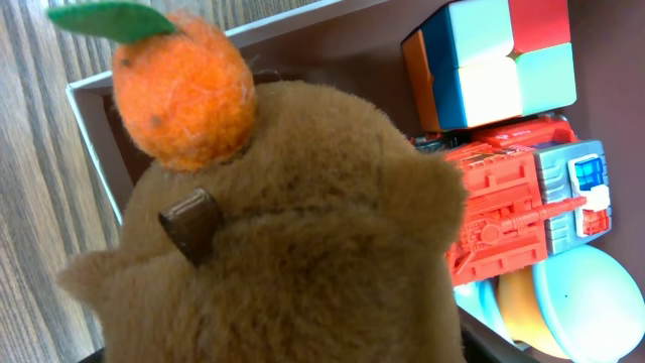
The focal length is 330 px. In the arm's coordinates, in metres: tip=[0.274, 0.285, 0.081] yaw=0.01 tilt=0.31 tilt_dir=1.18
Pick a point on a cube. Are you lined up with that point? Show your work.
Cube: pixel (467, 30)
Spot straight below the gripper: (300, 222)
Error right in the image: about 0.060 m
Error up in the image: about 0.086 m
Image right, in the arm's axes = (cos(yaw), sin(yaw)) = (cos(0.01), sin(0.01)) = (1.000, 0.010)
Image up, in the arm's axes = (-sin(yaw), cos(yaw)) = (-0.010, 1.000)
Move = error right * image right + error up * image up = 0.060 * (1.000, 0.010) + 0.086 * (-0.010, 1.000) = (0.059, 0.087) m
New position = tip + move = (0.274, 0.285) + (0.059, 0.087) = (0.333, 0.372) m
Length of the move = sqrt(0.059^2 + 0.087^2) = 0.105 m
Lined up (within 0.02 m)? 0.105 >= 0.02, so no
